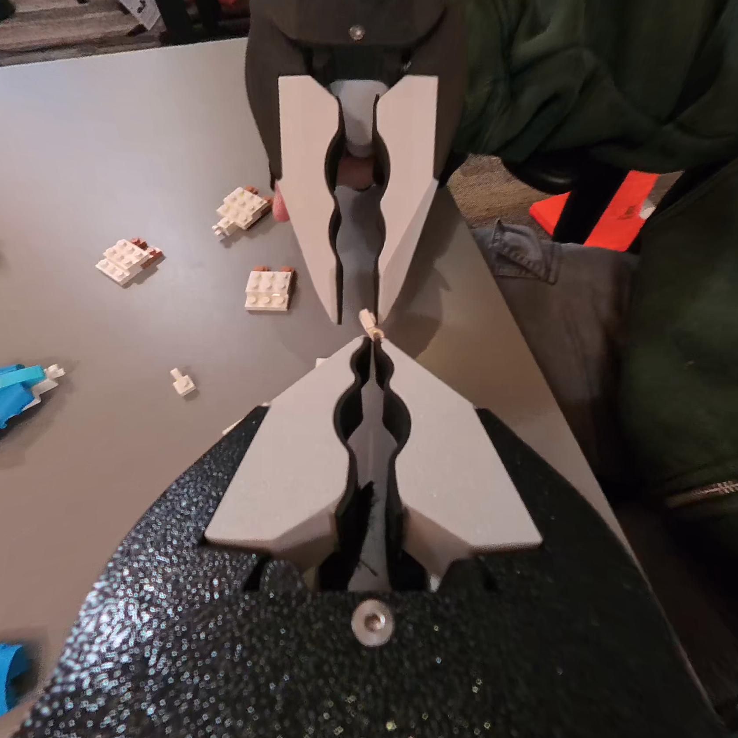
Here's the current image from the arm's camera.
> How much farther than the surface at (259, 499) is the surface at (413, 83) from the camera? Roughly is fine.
8 cm, approximately.
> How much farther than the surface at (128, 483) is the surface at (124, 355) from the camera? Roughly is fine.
3 cm, approximately.
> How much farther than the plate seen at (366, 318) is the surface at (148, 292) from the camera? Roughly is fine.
6 cm, approximately.
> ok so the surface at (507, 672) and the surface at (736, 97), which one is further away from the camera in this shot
The surface at (736, 97), I'd say.
